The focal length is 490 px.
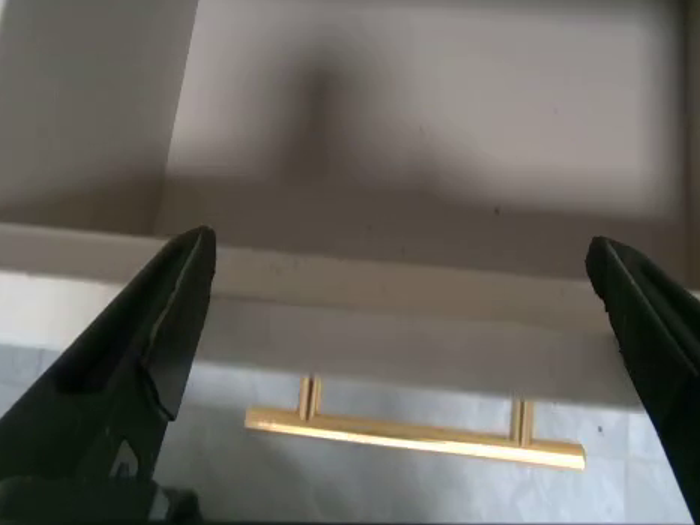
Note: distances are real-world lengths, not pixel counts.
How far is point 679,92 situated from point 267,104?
26.4 centimetres

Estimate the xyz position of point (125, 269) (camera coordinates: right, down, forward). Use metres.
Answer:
(-0.064, 0.002, 0.144)

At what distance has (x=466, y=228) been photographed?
0.296 metres

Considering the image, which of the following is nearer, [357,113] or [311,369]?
[311,369]

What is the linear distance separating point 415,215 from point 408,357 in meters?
0.172

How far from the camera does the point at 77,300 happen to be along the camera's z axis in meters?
0.140

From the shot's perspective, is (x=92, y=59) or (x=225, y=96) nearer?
(x=92, y=59)

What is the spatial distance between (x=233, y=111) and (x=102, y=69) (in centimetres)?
9.5

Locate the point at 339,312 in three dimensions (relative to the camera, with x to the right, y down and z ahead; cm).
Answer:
(-0.3, 1.4, 14.0)

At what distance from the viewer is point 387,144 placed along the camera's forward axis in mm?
310

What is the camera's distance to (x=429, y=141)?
309mm

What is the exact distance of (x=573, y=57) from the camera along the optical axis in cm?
31.5

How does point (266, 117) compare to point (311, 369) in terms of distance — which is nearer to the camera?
point (311, 369)

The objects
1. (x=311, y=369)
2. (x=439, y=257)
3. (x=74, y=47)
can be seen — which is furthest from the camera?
(x=439, y=257)

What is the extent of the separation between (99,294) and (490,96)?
262 mm

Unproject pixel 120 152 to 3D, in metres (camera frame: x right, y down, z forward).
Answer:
(-0.112, -0.054, 0.249)

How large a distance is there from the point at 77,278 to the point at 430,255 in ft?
0.645

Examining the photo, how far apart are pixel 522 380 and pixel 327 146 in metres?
0.214

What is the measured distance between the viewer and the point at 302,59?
323mm

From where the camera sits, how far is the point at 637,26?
0.317 meters

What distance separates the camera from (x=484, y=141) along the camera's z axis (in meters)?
0.307

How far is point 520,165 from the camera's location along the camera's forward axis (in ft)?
0.994

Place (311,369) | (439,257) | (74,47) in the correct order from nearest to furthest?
(311,369)
(74,47)
(439,257)
